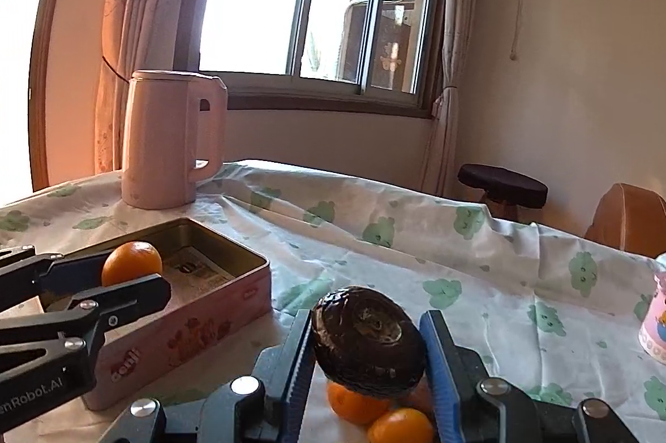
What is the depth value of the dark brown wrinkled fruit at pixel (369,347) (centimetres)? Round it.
I'd say 10 centimetres.

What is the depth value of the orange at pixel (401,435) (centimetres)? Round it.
I'd say 17 centimetres.

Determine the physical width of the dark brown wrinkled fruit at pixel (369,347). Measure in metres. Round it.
About 0.03 metres, judging by the image.

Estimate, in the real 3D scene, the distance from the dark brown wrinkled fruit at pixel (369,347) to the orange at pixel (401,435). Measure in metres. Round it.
It's about 0.11 metres.

